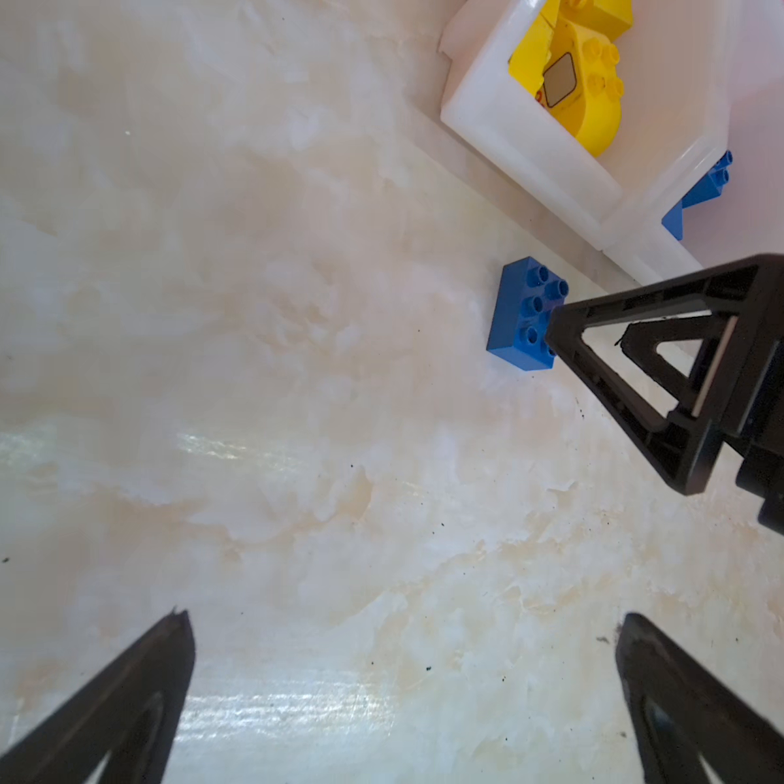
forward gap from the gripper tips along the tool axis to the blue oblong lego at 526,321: 153mm
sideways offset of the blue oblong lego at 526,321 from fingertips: Right: 65mm
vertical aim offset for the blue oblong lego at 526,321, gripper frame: Up: 13mm
